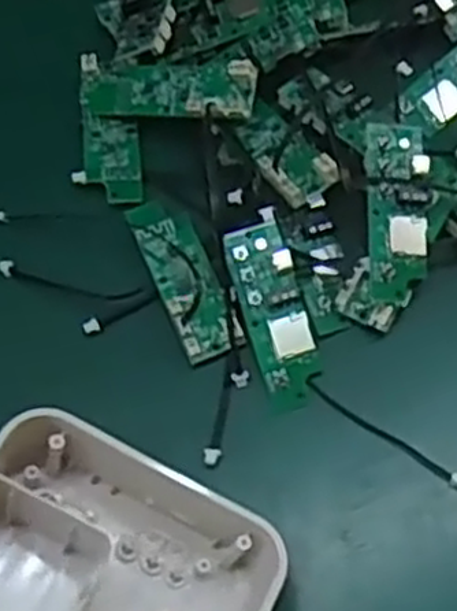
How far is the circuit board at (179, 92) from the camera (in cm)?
39.5
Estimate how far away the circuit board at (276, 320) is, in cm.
36.1
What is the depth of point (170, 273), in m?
0.37
